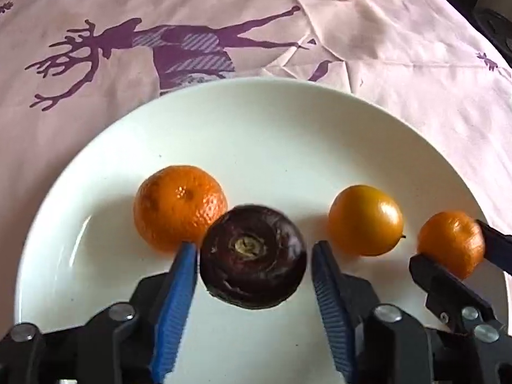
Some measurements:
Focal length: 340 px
[request] Looking at this image, is the smooth orange fruit at pixel (x=365, y=220) placed to the right or the left of the mandarin?
[reply] right
[request] Against the white plate at pixel (x=264, y=120), is the dark purple fruit at pixel (x=252, y=264) farther from or nearer to the camera? Reply farther or closer.
[reply] closer
[request] The smooth orange fruit at pixel (x=365, y=220) stays put; if you carried the dark purple fruit at pixel (x=252, y=264) there, would you move it right or left across the image?
[reply] right
[request] in this photo, which way does the smooth orange fruit at pixel (x=365, y=220) have to slide to end up at the white plate at pixel (x=264, y=120): right or left?
[reply] left
